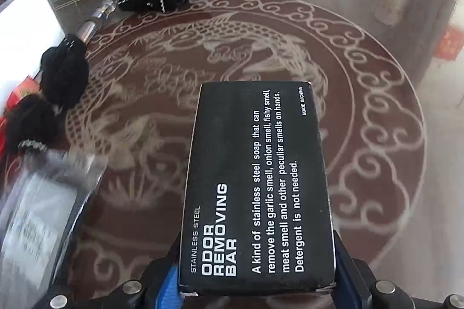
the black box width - 5.7 centimetres
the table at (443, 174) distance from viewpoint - 13.7 centimetres
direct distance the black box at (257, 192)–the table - 12.4 centimetres
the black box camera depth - 10.2 centimetres
